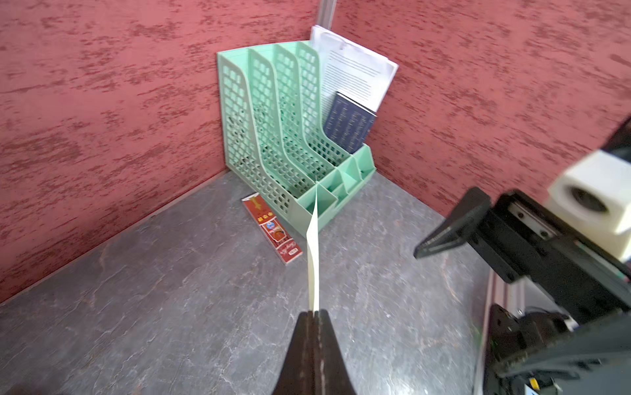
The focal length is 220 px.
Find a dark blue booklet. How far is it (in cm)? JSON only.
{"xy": [349, 122], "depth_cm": 64.8}
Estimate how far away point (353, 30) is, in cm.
61.8
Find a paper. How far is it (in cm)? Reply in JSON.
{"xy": [358, 71], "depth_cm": 59.9}
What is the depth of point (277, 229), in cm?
52.5
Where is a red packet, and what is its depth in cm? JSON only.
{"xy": [288, 250], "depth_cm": 49.9}
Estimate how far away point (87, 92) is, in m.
0.32
